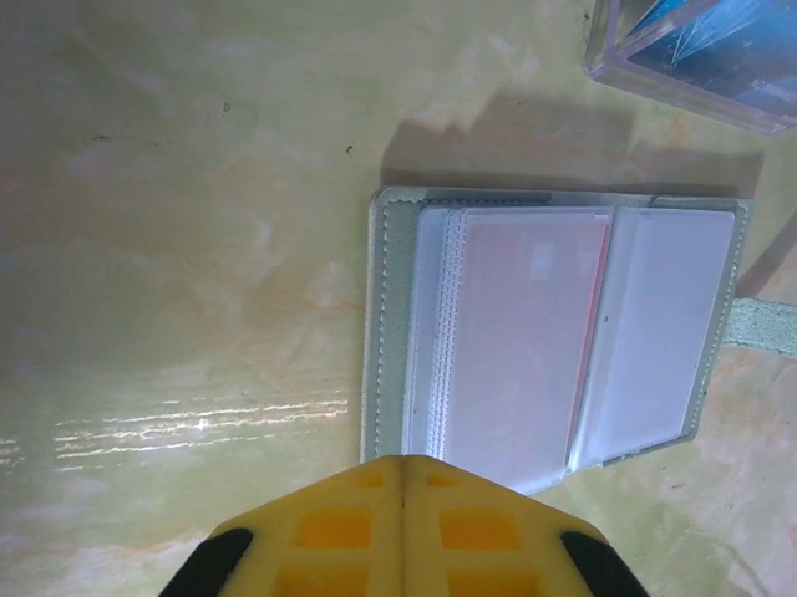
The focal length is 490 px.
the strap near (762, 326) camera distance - 20.5 centimeters
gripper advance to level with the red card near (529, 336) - 5.4 centimeters
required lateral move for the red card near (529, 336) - right
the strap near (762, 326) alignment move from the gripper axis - right by 15.1 centimeters, then down by 3.8 centimeters
